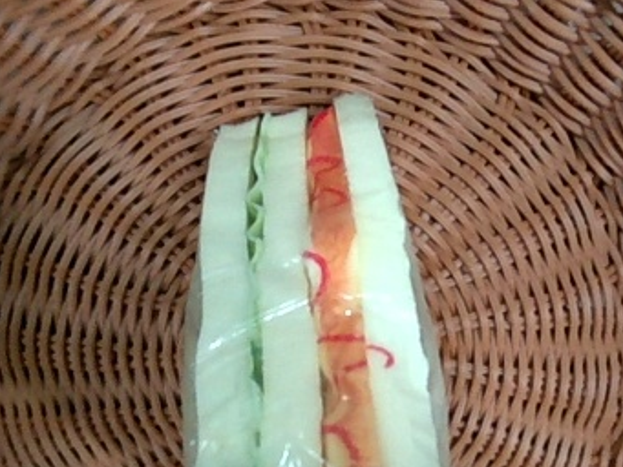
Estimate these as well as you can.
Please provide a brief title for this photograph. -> Wrapped item in wicker basket
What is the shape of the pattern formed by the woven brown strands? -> The woven strands form a pattern of concentric curves.
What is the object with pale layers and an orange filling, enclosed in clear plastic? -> It appears to be a packaged sandwich, possibly a toy or replica.
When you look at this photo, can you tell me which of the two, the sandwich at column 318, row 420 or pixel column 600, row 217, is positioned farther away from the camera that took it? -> Pixel column 600, row 217
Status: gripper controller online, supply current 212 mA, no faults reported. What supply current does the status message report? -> The status message reports a supply current of 212 mA.
